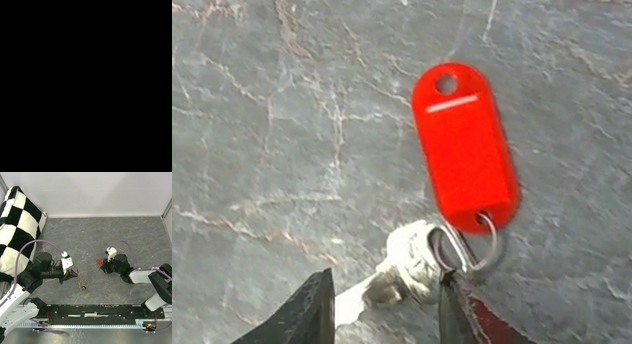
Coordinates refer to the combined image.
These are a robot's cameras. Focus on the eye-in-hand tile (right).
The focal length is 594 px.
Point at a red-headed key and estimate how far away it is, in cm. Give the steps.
Pixel: (463, 146)
Opposite edges: (440, 63), (488, 229)
Apparent span = √((488 - 440)² + (229 - 63)²) = 173 px
Actual span ≈ 4.9 cm
Depth = focal length × actual span / apparent span = 594 × 4.9 / 173 = 16.8 cm
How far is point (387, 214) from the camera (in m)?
0.169
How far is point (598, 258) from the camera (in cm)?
15.2
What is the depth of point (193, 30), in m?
0.195
